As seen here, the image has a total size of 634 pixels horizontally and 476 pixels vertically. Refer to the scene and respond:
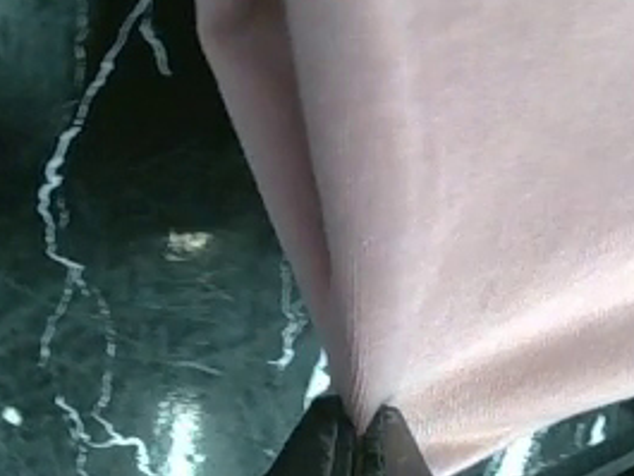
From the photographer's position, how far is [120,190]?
0.169m

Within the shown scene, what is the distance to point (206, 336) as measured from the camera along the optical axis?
0.195m

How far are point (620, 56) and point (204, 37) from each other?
0.092 meters

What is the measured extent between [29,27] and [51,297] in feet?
0.158

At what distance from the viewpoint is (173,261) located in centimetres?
18.2

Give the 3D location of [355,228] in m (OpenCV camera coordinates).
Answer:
(0.006, -0.001, 0.147)

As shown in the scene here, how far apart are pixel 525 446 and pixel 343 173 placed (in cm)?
18.6

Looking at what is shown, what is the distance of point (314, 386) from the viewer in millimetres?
224

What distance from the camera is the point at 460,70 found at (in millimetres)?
174

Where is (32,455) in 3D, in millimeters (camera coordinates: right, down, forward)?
(-55, 42, 180)

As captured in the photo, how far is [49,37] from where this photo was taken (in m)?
0.150

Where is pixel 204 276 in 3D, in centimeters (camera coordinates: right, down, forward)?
(-2.2, 0.8, 18.8)

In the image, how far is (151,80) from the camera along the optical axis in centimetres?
16.4

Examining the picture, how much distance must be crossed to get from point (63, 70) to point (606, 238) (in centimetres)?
11.0

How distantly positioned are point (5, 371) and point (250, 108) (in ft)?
0.215

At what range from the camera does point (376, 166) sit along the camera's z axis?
15.4 cm

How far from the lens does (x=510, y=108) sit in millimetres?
180

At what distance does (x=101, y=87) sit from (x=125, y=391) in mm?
63
